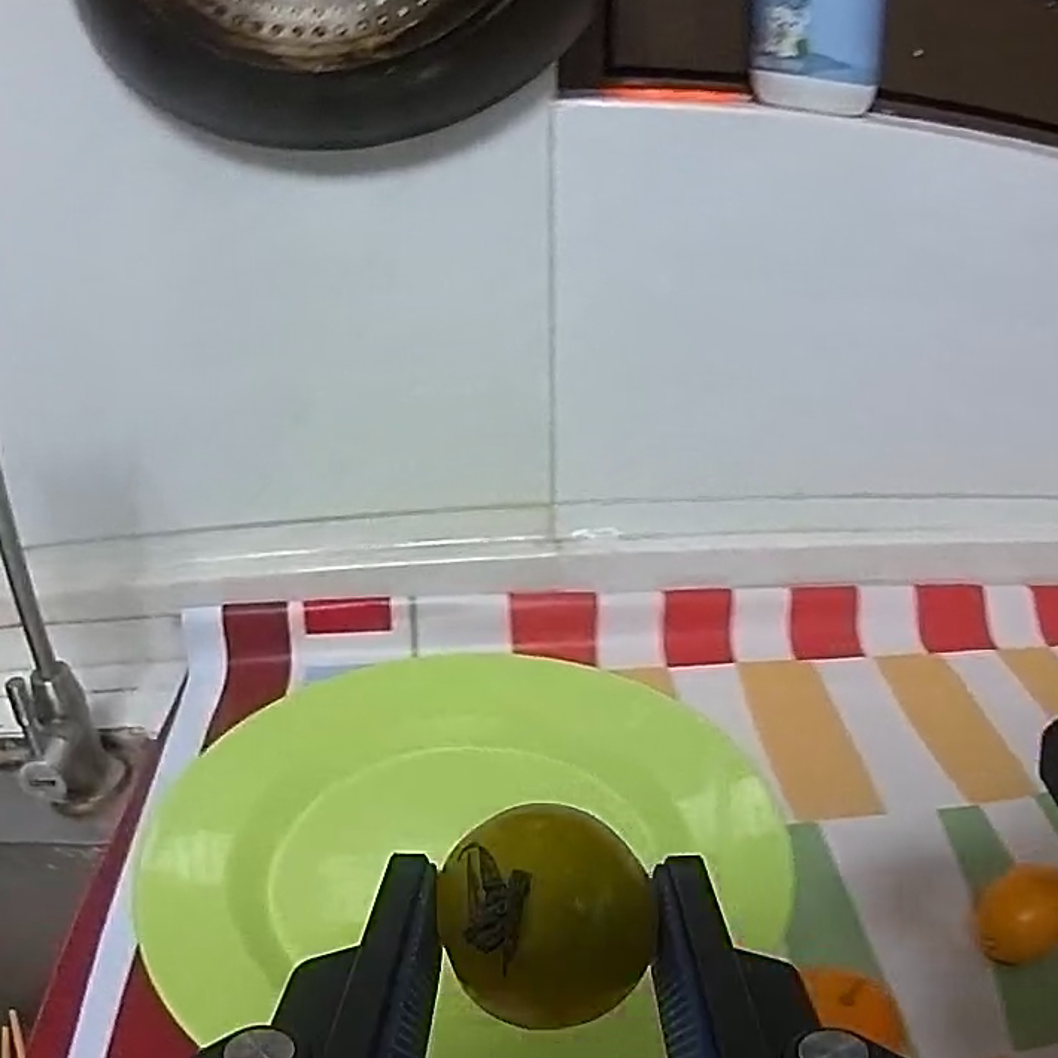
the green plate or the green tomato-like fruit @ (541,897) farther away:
The green plate.
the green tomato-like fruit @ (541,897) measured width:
2.7 cm.
